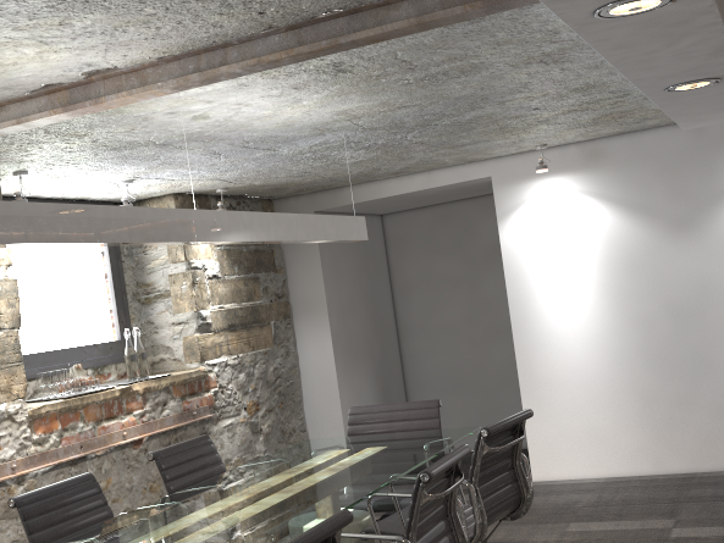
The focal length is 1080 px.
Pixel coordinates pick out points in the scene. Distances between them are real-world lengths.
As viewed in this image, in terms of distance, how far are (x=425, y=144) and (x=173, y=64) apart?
2.96 m

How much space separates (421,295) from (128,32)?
614cm

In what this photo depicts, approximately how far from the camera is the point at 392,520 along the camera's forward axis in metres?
4.28

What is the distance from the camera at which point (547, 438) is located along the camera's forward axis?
23.4 ft

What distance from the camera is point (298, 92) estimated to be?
13.2 feet

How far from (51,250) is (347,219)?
77.0 inches

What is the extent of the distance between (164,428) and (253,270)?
1.67 m

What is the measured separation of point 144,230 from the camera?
3336 millimetres

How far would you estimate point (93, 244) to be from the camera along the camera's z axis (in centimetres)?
313

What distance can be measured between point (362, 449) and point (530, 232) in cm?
288

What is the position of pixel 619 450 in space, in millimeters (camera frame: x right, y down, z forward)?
(1637, 1146, 6973)

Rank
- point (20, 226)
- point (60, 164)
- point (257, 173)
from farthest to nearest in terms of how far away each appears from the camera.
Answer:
point (257, 173)
point (60, 164)
point (20, 226)

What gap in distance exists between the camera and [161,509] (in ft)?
12.5

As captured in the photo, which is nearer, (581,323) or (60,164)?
(60,164)

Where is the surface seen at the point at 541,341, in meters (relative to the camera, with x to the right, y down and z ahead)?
(1.17, 0.46, 7.14)

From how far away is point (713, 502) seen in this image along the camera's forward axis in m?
5.96

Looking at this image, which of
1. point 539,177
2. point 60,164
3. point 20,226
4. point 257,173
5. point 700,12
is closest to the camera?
point 20,226

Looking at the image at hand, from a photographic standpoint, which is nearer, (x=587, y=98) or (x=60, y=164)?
(x=60, y=164)

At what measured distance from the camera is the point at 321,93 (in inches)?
162

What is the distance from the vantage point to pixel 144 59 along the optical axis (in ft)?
10.5

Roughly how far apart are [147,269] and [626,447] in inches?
127

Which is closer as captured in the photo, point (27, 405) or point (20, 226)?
point (20, 226)

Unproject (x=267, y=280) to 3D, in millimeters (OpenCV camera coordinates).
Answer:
(-652, 60, 7483)
